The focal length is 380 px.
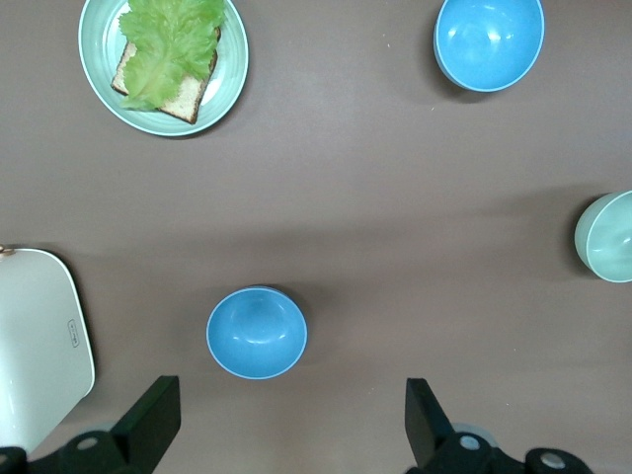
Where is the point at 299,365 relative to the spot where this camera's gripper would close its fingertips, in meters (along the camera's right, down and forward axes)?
(-0.019, 0.129, 0.424)

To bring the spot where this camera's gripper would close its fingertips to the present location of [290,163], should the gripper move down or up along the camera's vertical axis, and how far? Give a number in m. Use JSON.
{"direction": "up", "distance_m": 0.168}

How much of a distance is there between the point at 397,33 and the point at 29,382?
0.606 metres

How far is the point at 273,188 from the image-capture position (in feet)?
1.724

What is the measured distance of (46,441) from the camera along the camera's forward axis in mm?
591

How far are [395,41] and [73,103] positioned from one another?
16.61 inches

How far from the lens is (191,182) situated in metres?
0.517

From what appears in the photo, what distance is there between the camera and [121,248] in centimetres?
53.2

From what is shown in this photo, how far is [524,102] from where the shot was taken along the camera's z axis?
520 mm

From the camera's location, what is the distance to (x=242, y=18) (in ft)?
1.567

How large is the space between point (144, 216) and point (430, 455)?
0.502m

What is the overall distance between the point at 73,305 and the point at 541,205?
2.232ft

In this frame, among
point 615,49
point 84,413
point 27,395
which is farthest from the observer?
point 84,413

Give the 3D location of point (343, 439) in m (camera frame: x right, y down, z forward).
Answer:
(0.039, 0.325, 0.622)

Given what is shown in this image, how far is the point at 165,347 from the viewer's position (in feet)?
1.865

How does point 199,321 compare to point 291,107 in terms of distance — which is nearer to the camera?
point 291,107

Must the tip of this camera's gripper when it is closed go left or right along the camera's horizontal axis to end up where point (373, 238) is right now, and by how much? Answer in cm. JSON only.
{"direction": "right", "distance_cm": 8.9}

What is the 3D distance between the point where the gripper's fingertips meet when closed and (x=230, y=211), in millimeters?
396

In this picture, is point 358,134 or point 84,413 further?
point 84,413

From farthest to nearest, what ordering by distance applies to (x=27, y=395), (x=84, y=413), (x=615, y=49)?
1. (x=84, y=413)
2. (x=615, y=49)
3. (x=27, y=395)

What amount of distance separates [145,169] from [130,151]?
0.029 metres

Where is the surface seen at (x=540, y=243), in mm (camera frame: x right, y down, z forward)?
(331, 3, 567)

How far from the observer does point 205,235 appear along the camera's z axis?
53.5 centimetres

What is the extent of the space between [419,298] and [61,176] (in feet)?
1.729

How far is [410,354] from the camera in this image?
595mm

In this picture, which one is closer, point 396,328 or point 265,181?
point 265,181

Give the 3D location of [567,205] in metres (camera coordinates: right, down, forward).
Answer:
(0.364, -0.052, 0.557)
